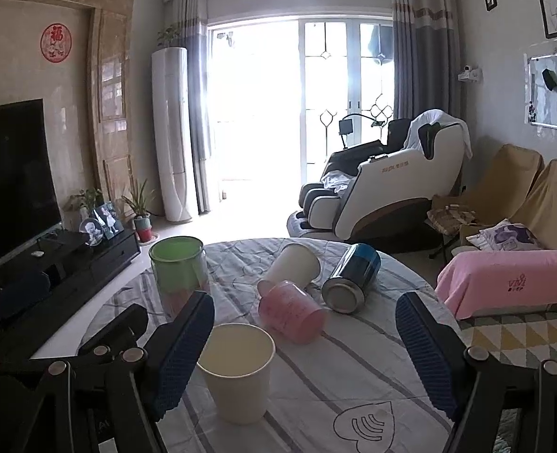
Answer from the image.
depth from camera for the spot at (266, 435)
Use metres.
about 0.218 metres
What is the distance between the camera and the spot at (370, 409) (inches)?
about 9.2 inches
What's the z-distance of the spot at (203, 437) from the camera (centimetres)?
about 21.3 centimetres
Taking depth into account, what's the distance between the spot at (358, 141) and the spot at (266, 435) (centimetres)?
about 241.6 centimetres
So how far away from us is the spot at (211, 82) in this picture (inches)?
about 105.7 inches
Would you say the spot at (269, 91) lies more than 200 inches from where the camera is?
no
